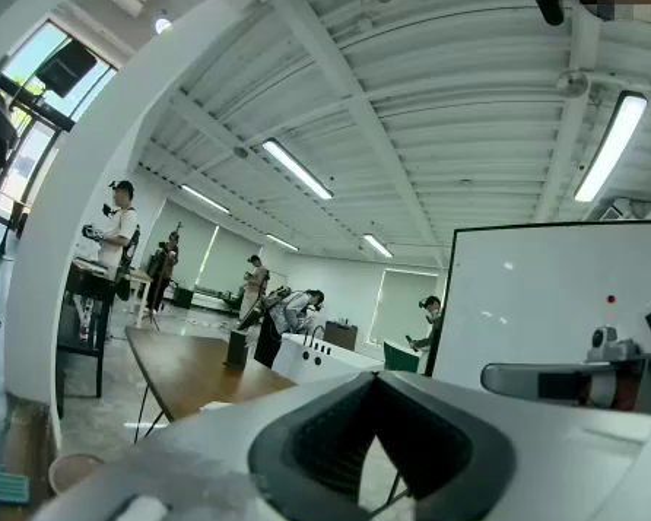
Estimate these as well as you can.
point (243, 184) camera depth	4.16 m.
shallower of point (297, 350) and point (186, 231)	Point (297, 350).
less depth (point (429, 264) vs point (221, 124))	Point (221, 124).
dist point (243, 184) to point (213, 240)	1.76 m.
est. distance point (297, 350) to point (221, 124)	3.09 m.
